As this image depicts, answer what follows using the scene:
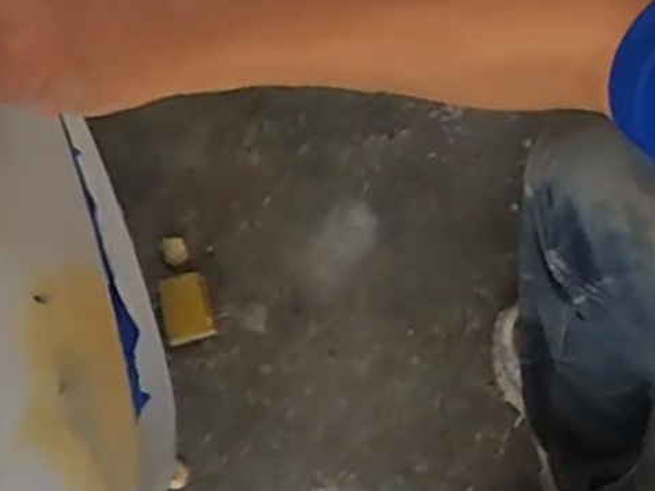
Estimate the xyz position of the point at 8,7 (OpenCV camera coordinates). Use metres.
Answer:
(-0.141, -0.105, 0.357)

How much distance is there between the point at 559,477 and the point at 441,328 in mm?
235

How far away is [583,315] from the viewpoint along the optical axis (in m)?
0.62

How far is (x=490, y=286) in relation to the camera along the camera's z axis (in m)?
0.96

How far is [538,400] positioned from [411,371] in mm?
182

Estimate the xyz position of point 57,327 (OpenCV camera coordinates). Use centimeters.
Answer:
(-15.6, 4.7, 46.5)

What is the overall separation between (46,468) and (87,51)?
0.724ft

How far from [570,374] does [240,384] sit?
419 mm

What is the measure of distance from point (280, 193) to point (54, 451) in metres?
0.61

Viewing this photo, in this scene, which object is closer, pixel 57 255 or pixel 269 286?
pixel 57 255

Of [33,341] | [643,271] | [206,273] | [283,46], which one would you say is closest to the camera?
[283,46]

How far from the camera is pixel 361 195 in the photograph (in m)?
1.02

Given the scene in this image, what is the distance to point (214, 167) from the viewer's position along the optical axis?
1.00 m

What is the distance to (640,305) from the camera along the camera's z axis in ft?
1.88

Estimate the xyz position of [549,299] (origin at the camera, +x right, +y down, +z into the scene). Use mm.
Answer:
(176, 43, 630)

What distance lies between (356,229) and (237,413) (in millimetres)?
260

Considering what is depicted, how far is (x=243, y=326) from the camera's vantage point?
965 millimetres

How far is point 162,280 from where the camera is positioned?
970 millimetres

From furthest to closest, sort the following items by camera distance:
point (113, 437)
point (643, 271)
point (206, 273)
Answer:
point (206, 273), point (643, 271), point (113, 437)

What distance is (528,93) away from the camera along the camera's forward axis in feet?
1.29

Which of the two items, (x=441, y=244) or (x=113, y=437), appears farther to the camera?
(x=441, y=244)

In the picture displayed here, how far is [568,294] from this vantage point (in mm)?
613
